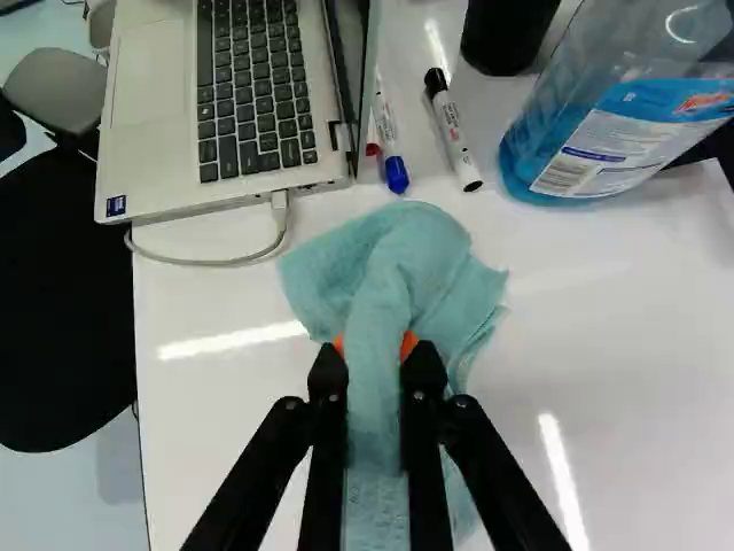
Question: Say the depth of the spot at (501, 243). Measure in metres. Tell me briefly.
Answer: Along the camera's viewing axis, the spot at (501, 243) is 0.225 metres out.

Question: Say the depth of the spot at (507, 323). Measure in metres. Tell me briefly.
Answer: Along the camera's viewing axis, the spot at (507, 323) is 0.212 metres out.

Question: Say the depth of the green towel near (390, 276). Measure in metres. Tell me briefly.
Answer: Along the camera's viewing axis, the green towel near (390, 276) is 0.142 metres out.

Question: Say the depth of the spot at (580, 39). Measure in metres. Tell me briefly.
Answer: Along the camera's viewing axis, the spot at (580, 39) is 0.131 metres out.

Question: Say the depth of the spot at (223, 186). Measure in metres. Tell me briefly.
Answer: Along the camera's viewing axis, the spot at (223, 186) is 0.232 metres out.

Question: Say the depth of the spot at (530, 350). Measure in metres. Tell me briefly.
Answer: Along the camera's viewing axis, the spot at (530, 350) is 0.208 metres out.

